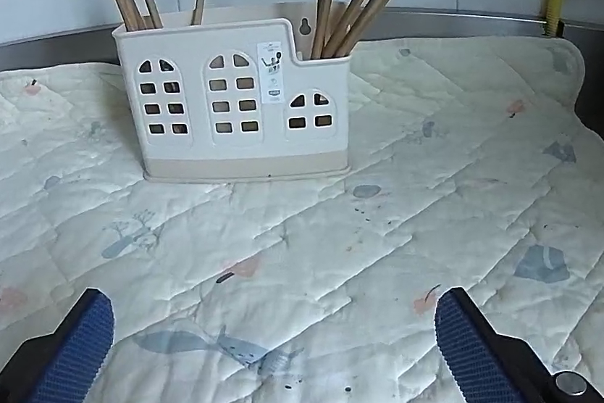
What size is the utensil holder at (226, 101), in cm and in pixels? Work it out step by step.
Actual size ≈ 18.5 cm
Edges: (130, 102), (347, 85)
Size in pixels = √((347 - 130)² + (102 - 85)²) = 218 px
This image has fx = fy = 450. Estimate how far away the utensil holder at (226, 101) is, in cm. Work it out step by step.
Distance from the camera = focal length · actual size / size in pixels = 450 · 18.5 / 218 = 38.2 cm
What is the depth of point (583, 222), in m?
0.295
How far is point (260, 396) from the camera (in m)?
0.219
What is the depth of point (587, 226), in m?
0.292
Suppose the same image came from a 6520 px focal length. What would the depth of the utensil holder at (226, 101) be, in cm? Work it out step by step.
Distance from the camera = focal length · actual size / size in pixels = 6520 · 18.5 / 218 = 553.3 cm
